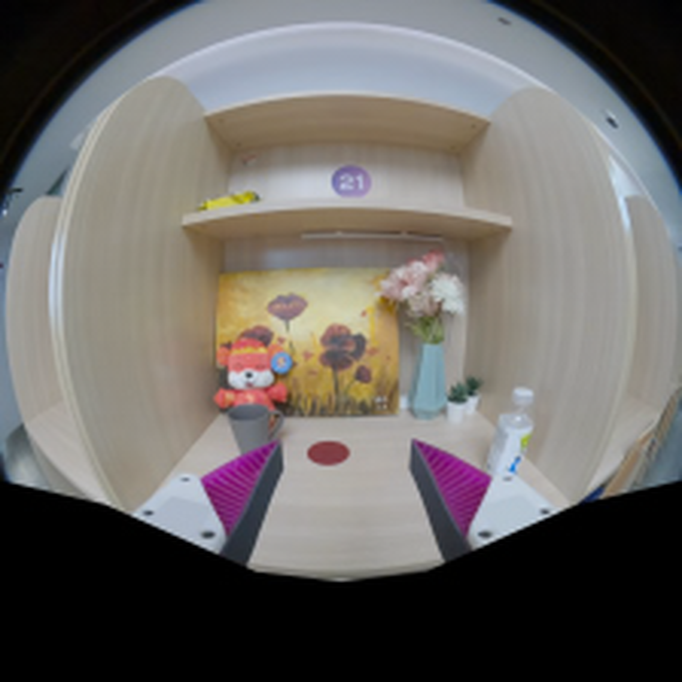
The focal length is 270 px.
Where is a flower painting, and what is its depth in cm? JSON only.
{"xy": [339, 336], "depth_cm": 69.9}
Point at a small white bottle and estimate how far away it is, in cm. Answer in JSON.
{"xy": [516, 430], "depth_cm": 34.8}
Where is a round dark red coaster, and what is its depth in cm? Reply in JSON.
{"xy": [324, 452], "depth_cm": 53.6}
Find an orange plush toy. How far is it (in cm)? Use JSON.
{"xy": [251, 366], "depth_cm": 59.6}
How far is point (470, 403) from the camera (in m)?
0.672
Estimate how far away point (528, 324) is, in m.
0.468
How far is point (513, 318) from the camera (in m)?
0.526
